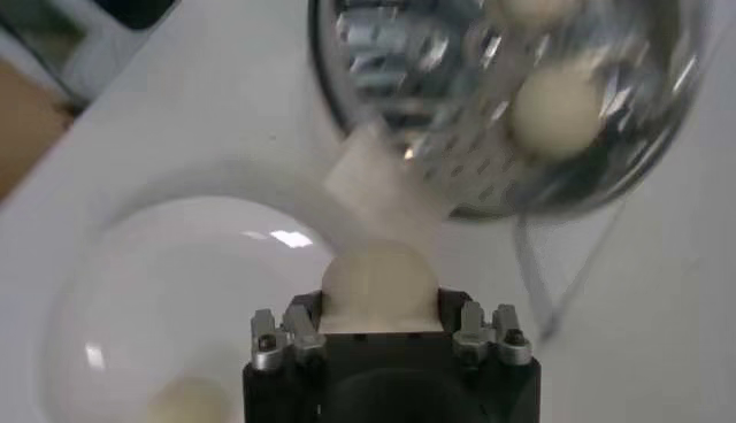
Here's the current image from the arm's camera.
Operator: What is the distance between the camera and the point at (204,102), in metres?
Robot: About 0.397 m.
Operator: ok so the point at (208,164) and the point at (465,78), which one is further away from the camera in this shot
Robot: The point at (208,164).
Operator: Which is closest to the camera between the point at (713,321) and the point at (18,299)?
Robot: The point at (18,299).
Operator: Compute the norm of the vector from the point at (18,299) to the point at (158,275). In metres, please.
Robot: About 0.125 m.
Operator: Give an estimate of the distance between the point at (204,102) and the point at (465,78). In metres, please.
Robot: About 0.268 m.
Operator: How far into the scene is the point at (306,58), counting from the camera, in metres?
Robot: About 0.421 m.
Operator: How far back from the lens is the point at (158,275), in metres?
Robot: About 0.378 m.
